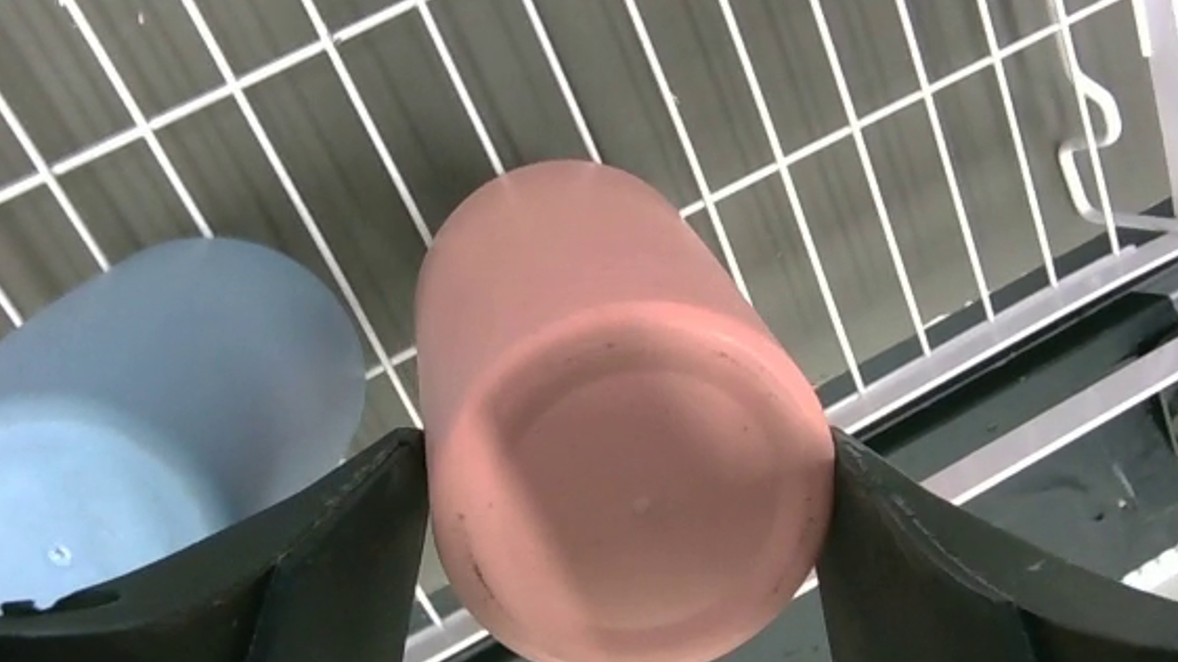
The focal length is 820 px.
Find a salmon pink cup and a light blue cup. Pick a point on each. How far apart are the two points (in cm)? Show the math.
Salmon pink cup: pixel (613, 447), depth ≈ 11.5 cm
Light blue cup: pixel (122, 407), depth ≈ 12.7 cm
Difference in the image plane ≈ 7.7 cm
Depth difference = 12.7 - 11.5 = 1.2 cm
Distance = √(difference in the image plane² + depth difference²) = √(7.7² + 1.2²) = 7.8 cm
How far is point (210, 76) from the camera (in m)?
0.248
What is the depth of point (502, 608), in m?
0.119
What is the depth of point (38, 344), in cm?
14.2
